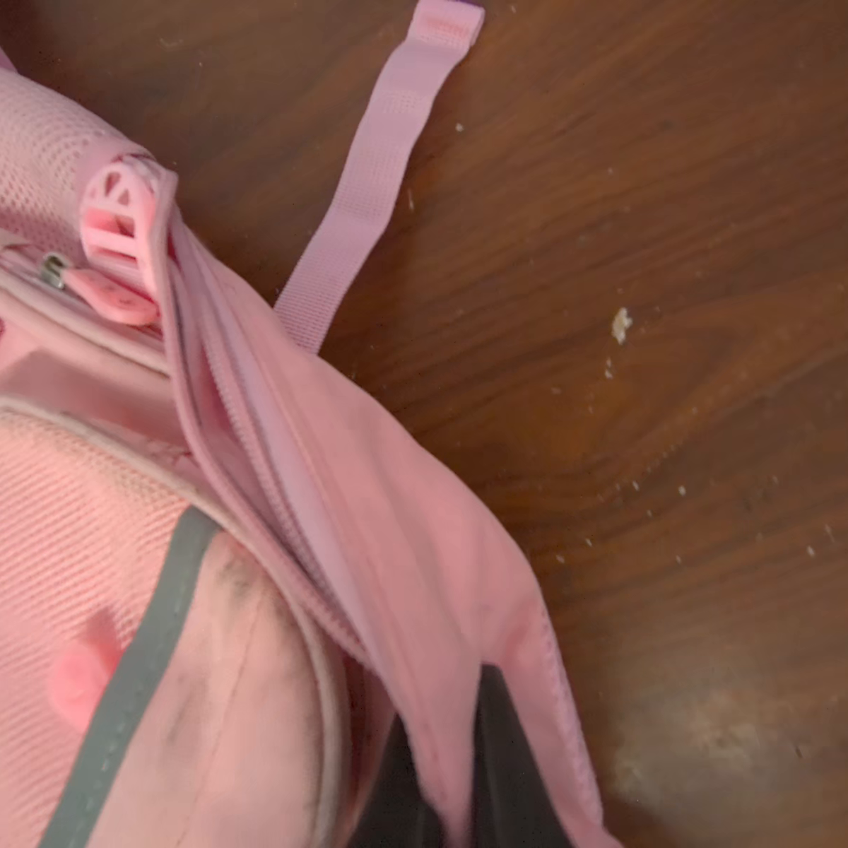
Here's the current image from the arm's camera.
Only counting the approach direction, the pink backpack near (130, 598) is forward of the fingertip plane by 1.5 centimeters.
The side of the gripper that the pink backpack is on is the left.
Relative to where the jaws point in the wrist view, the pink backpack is 0.8 centimeters up.
